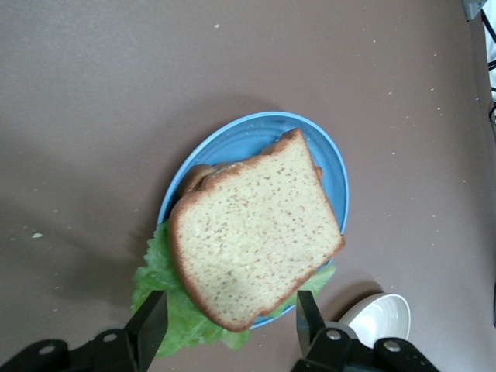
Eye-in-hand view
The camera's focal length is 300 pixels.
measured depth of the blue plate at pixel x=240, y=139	0.24 m
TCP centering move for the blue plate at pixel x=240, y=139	right by 0.00 m and up by 0.09 m
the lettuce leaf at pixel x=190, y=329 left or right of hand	left
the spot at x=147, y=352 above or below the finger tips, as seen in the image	below
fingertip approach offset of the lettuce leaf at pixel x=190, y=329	0.04 m
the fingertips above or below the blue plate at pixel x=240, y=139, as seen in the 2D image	below
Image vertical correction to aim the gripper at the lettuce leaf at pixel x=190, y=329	down
